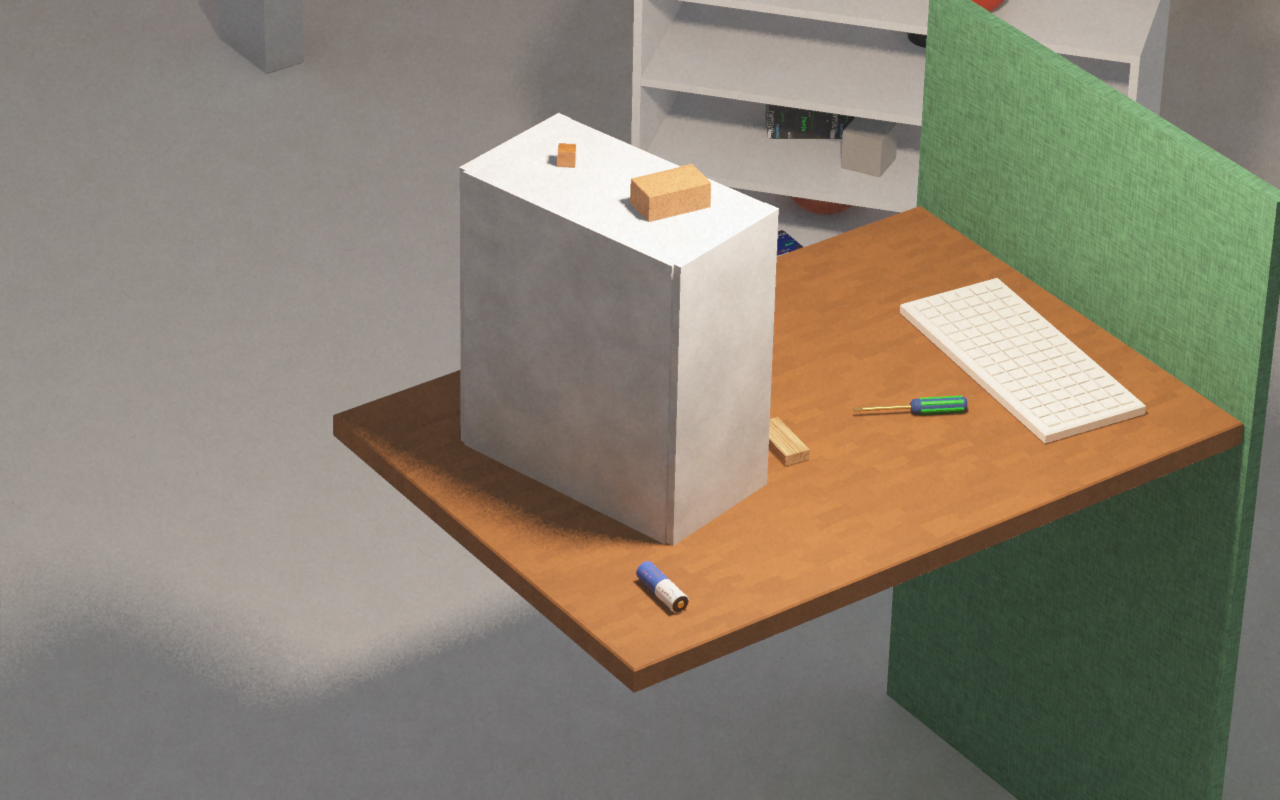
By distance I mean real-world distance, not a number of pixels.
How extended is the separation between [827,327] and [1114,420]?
1.181 ft

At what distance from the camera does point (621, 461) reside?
452.6 centimetres

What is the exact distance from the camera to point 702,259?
437.4 cm

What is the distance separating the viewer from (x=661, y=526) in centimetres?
452.6

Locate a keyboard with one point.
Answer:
(1022, 360)

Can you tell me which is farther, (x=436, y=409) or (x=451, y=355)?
(x=451, y=355)

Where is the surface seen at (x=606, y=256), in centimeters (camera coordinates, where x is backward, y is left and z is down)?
(-441.0, 3.4, -14.5)

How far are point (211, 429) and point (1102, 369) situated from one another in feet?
5.376

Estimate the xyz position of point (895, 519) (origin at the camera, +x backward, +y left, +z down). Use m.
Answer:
(-4.581, -0.268, 0.126)

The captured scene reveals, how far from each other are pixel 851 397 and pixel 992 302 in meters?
0.243

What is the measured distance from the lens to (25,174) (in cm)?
660.3

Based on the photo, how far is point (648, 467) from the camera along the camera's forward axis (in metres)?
4.501

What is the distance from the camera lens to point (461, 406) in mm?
4667

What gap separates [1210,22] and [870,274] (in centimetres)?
224.3

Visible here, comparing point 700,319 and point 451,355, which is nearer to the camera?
point 700,319

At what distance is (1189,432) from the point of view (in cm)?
473.2

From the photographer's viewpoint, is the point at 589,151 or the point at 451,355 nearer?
the point at 589,151

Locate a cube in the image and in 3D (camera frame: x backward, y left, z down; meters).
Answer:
(566, 155), at (-4.505, 0.076, -0.253)

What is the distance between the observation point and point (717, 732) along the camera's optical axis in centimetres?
546.1
